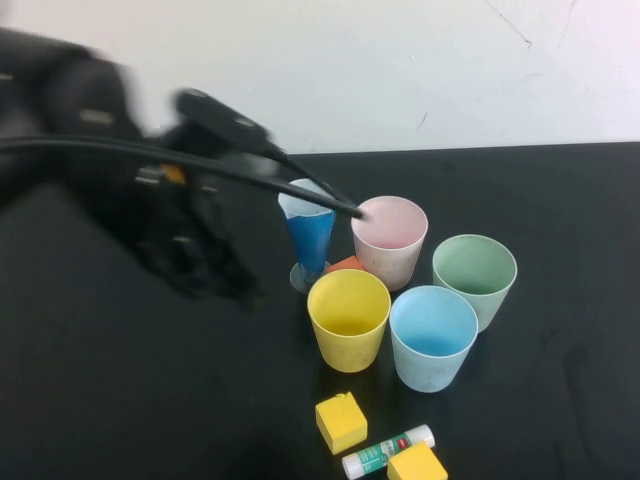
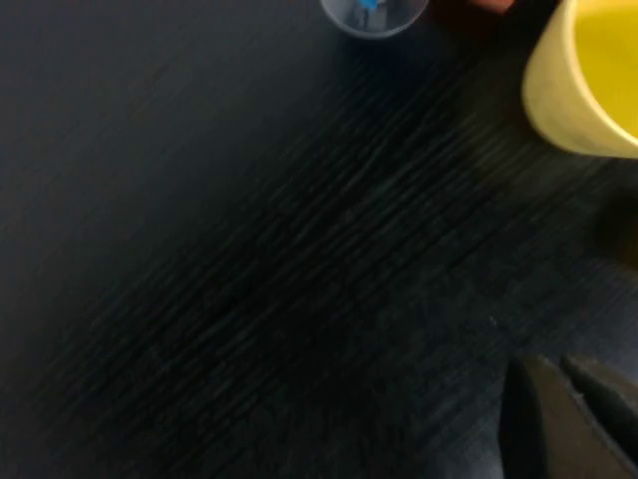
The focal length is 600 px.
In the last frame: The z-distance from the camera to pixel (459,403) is 26.5 centimeters.
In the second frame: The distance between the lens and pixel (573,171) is 26.5 centimeters.
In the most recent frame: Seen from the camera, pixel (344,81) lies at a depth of 27.5 centimeters.
